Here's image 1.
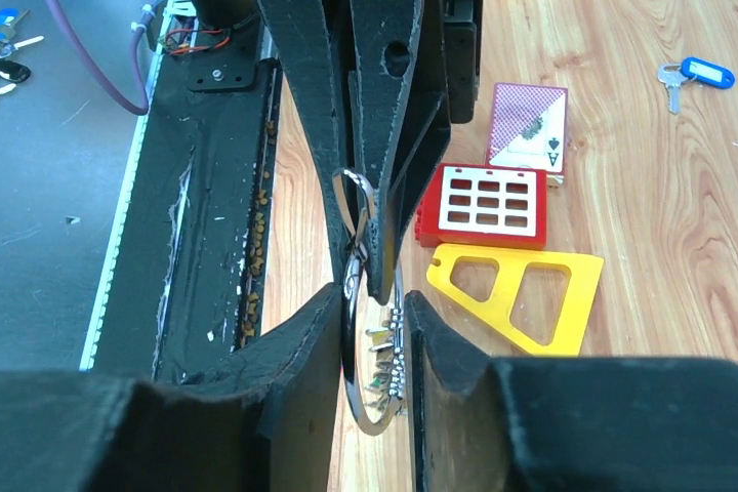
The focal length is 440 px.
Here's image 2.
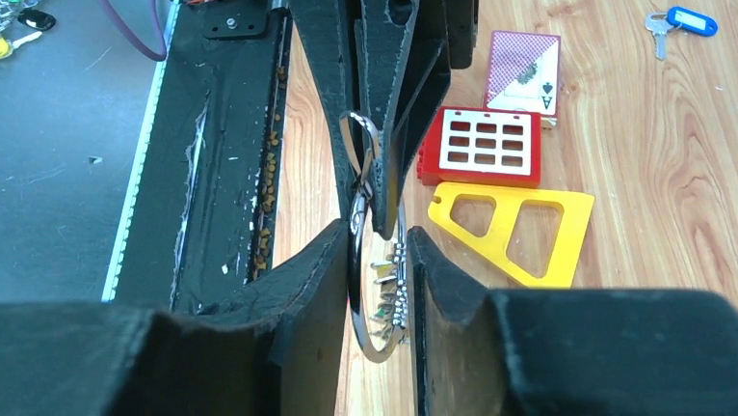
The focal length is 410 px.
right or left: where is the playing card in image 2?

Right

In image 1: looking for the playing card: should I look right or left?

Right

